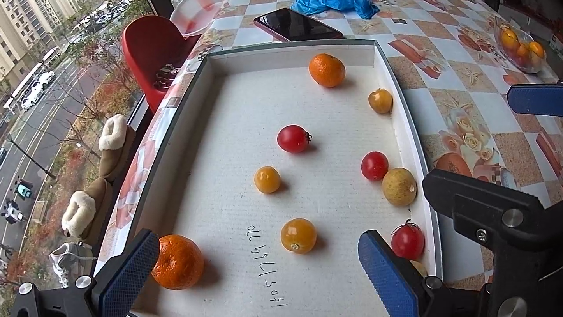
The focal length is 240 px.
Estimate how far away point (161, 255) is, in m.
0.140
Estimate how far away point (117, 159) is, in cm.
76.3
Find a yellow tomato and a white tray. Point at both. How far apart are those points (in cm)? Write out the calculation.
Yellow tomato: pixel (298, 237), depth ≈ 14.3 cm
White tray: pixel (200, 193), depth ≈ 20.2 cm
Offset across the image ≈ 7.7 cm
Depth offset = 20.2 − 14.3 = 5.9 cm
Distance = √(offset across the image² + depth offset²) = √(7.7² + 5.9²) = 9.7 cm
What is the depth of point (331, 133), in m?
0.206
